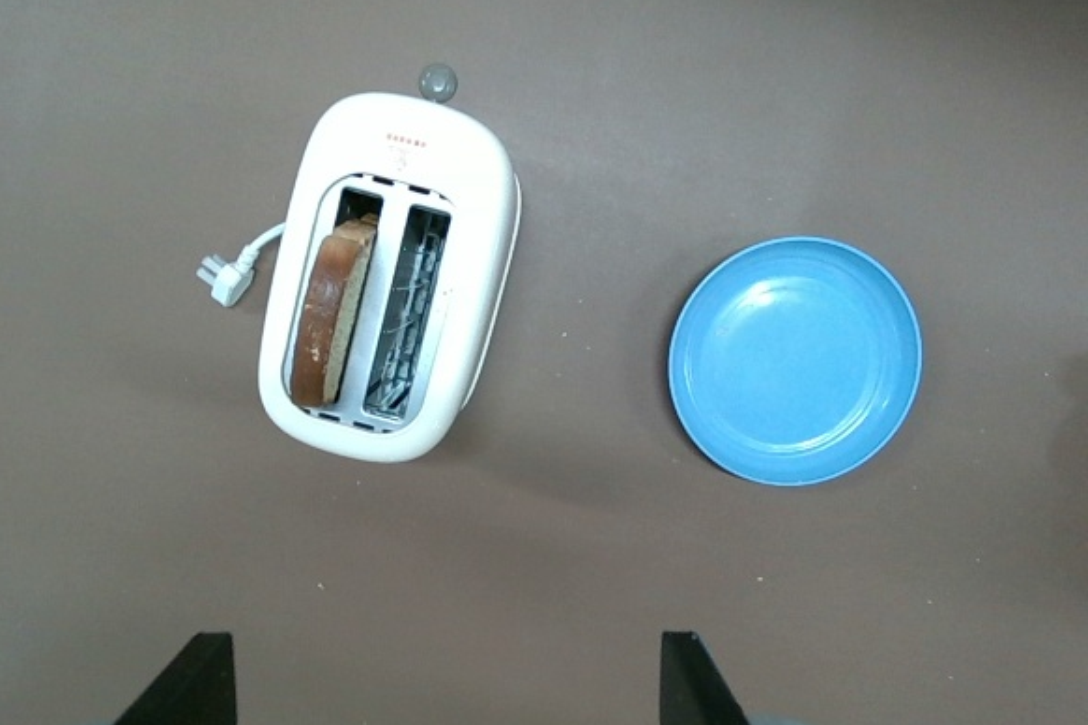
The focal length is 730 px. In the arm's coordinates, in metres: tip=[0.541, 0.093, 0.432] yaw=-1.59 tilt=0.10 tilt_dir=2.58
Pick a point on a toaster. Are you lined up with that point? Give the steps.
Toaster: at (393, 273)
Spot straight below the gripper: (510, 359)
Offset right in the image ≈ -0.063 m
Offset up in the image ≈ 0.077 m
Image right, in the arm's axes = (cos(yaw), sin(yaw)) = (cos(-1.59), sin(-1.59)) = (-0.019, -1.000)
Image up, in the arm's axes = (-sin(yaw), cos(yaw)) = (1.000, -0.019)
Move = offset right × image right + offset up × image up = -0.063 × (-0.019, -1.000) + 0.077 × (1.000, -0.019) = (0.078, 0.062) m
Goal = tip + move = (0.541, 0.093) + (0.078, 0.062) = (0.619, 0.155) m
Length of the move = √(0.078² + 0.062²) = 0.100 m
Lined up (within 0.02 m)? 0.100 ≥ 0.02, so no
